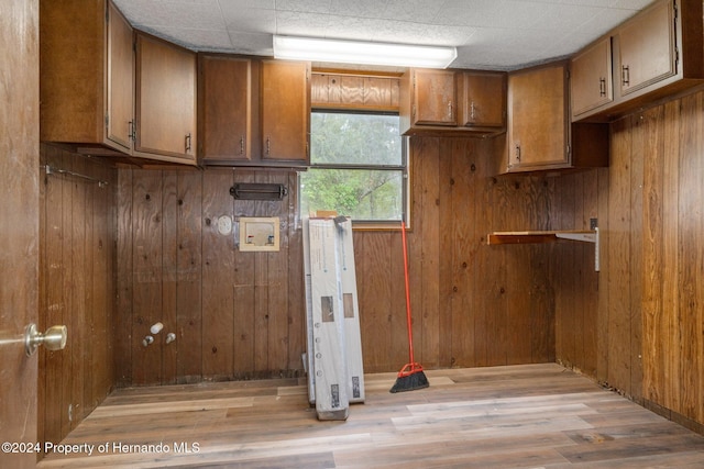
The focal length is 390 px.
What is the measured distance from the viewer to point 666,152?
2463 millimetres

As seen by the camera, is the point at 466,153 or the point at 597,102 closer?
the point at 597,102

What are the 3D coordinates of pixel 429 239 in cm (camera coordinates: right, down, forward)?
(66, 5, 333)

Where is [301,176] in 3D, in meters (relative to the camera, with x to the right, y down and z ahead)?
(-0.42, -0.49, 3.27)

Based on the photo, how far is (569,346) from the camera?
333 cm

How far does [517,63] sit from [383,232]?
1.65m

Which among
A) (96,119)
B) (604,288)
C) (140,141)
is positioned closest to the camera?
(96,119)

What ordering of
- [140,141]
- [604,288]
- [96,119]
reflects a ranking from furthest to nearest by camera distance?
1. [604,288]
2. [140,141]
3. [96,119]

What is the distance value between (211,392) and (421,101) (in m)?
2.69

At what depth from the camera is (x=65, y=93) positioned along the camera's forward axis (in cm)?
203

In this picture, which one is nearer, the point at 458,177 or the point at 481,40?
the point at 481,40

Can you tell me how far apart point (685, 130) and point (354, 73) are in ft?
7.45

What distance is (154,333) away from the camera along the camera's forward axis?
9.61ft

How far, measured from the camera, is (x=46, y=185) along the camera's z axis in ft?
6.74

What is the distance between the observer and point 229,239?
10.2 ft

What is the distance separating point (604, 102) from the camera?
258 centimetres

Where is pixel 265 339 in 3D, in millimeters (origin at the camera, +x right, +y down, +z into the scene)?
(-696, 851, 3143)

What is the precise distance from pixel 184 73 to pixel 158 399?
2.29 meters

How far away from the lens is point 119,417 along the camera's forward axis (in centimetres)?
248

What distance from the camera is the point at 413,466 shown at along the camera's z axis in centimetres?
196

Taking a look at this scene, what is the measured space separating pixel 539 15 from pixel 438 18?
60 cm

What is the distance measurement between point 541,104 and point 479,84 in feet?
1.62
